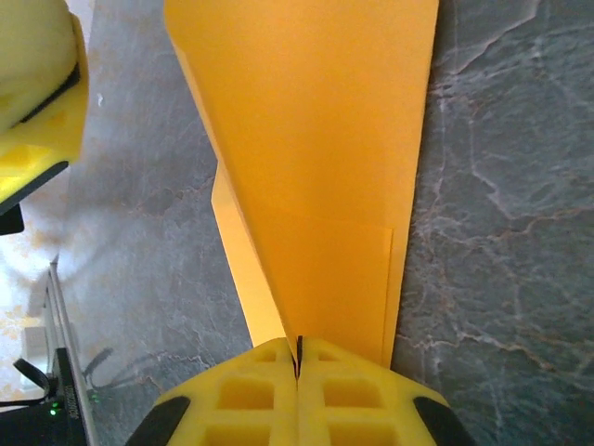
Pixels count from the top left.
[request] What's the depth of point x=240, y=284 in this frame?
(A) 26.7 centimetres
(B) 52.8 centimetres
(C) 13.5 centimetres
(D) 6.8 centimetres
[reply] C
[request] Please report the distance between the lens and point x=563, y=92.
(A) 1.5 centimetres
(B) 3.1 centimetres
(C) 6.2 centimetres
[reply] C
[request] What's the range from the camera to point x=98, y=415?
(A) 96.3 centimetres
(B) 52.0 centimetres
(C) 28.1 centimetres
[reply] C
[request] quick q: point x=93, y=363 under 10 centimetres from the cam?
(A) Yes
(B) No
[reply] B
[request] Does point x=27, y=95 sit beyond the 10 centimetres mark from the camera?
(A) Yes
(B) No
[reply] B
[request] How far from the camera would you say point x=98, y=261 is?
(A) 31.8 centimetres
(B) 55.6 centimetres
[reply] A
